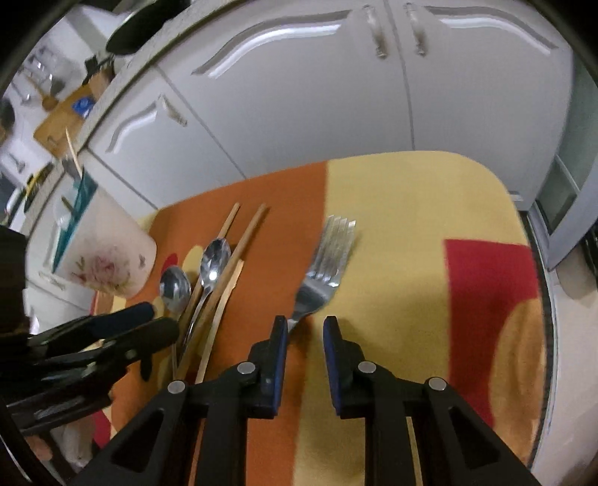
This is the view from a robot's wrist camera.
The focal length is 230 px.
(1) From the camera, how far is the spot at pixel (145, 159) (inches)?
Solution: I'd estimate 20.8in.
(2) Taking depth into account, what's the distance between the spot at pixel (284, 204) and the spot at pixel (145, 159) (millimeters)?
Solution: They're about 631mm apart.
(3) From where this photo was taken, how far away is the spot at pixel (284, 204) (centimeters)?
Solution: That's 19.2cm.
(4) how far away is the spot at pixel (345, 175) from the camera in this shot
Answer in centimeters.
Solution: The spot at pixel (345, 175) sits about 18.2cm away.
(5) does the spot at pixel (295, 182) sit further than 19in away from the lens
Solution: Nope
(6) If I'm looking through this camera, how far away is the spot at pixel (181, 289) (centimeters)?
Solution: 17.8cm, roughly.
